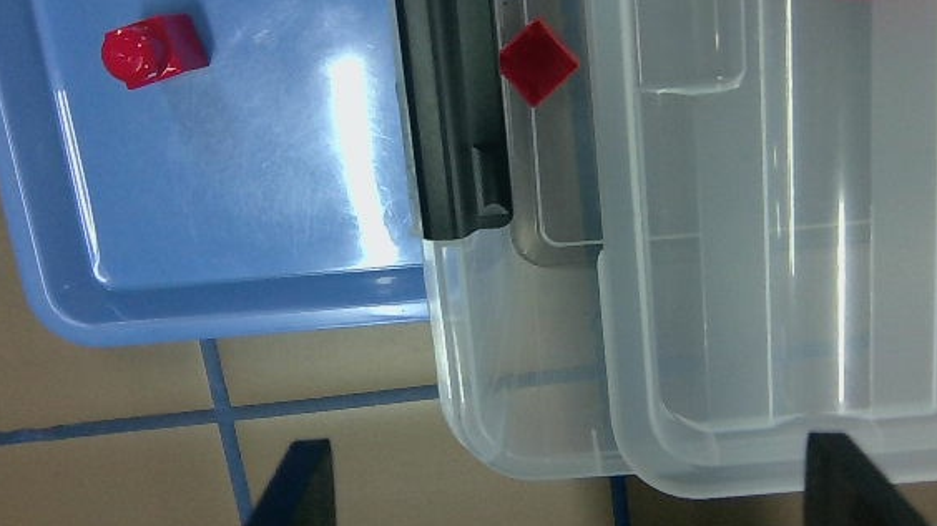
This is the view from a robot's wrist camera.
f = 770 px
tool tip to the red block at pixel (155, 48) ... 31.5 centimeters
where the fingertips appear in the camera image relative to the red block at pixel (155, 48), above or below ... below
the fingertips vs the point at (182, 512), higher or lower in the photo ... higher
